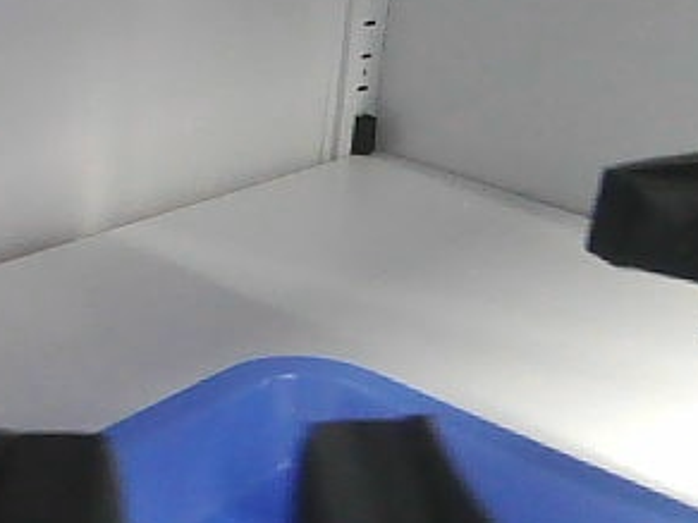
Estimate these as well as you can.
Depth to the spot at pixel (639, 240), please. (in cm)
Close to 26.7 cm.
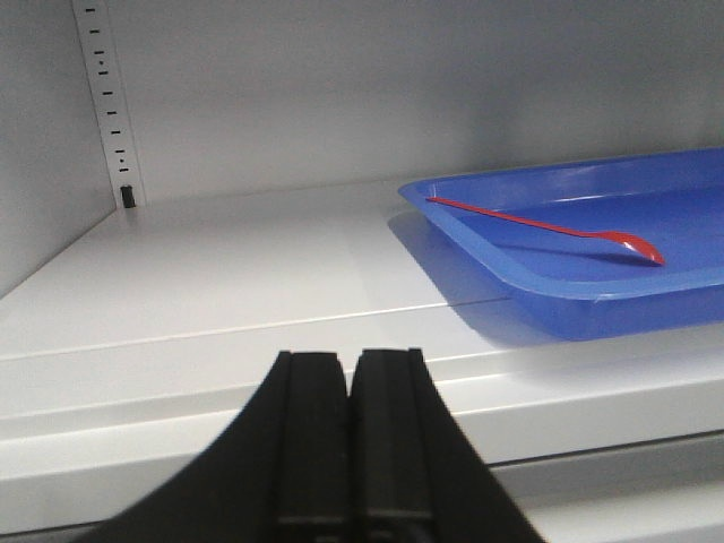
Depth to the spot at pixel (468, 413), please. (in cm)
Close to 20.8 cm.
